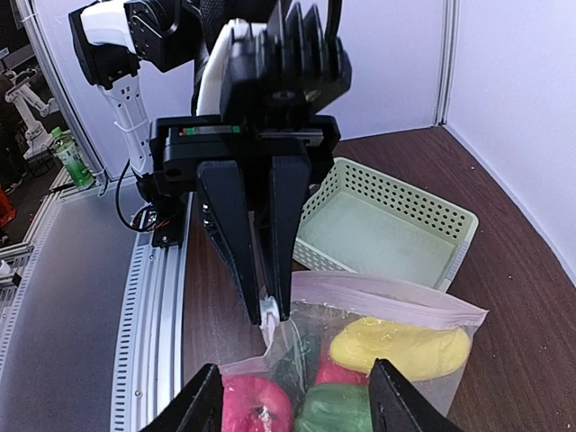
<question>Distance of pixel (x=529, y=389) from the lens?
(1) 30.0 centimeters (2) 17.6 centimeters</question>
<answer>1</answer>
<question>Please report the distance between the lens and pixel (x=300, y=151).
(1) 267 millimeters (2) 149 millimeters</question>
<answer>2</answer>
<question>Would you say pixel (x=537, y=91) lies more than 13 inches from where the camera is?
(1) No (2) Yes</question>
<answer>2</answer>
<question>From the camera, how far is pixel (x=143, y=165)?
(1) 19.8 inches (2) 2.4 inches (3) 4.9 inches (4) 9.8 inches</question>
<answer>1</answer>
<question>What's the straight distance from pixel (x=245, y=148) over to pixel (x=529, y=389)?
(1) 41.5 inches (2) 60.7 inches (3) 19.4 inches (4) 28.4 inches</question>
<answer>3</answer>
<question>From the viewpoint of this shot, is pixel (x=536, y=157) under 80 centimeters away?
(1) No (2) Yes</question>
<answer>2</answer>
